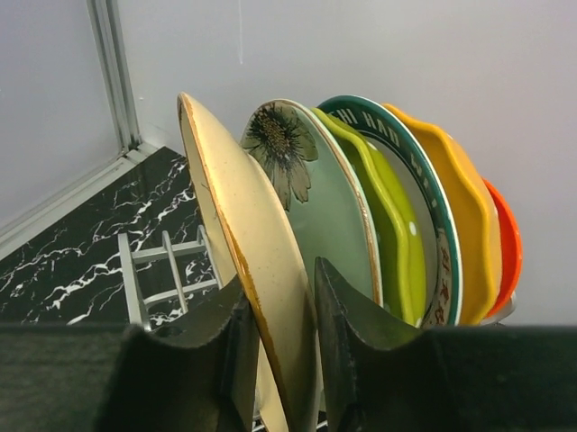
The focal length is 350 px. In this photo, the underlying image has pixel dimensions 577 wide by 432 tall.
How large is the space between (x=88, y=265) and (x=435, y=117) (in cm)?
50.1

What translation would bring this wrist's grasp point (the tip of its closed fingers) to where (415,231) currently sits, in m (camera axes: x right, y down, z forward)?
(0.062, -0.014, 0.023)

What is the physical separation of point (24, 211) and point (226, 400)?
65.2 centimetres

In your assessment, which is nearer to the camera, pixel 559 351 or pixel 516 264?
pixel 559 351

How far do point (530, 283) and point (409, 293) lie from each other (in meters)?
0.434

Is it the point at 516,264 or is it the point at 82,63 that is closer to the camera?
the point at 516,264

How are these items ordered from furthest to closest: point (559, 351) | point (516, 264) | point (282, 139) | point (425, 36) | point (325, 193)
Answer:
point (425, 36), point (516, 264), point (282, 139), point (325, 193), point (559, 351)

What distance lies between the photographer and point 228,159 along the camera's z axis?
11.1 centimetres

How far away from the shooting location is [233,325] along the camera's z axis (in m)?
0.078

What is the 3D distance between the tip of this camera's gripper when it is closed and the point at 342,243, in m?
0.048

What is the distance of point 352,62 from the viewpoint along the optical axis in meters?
0.411

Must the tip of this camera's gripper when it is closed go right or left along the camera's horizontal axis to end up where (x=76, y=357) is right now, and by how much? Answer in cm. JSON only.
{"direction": "left", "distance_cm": 1.8}

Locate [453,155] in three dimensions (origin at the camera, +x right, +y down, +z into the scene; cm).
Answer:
(9.1, -3.7, 19.9)

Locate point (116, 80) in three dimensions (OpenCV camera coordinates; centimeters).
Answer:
(-29.9, -23.8, 59.7)

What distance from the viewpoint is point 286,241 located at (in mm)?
119

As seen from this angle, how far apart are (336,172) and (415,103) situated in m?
0.281

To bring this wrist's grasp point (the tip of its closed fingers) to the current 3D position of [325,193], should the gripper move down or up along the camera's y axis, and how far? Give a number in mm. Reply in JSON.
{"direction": "up", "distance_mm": 35}

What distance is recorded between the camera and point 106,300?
474 millimetres

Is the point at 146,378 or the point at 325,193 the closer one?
the point at 146,378

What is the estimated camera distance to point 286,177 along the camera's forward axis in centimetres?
24.3

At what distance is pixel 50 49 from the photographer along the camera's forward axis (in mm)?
488

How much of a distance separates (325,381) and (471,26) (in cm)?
36.9

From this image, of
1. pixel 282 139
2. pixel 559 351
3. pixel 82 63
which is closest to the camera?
pixel 559 351

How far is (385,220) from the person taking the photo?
6.65 inches

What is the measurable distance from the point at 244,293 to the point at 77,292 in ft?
1.542

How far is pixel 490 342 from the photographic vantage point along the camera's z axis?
0.108 ft

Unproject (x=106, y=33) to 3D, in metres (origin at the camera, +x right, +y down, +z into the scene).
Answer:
(-0.286, -0.287, 0.538)
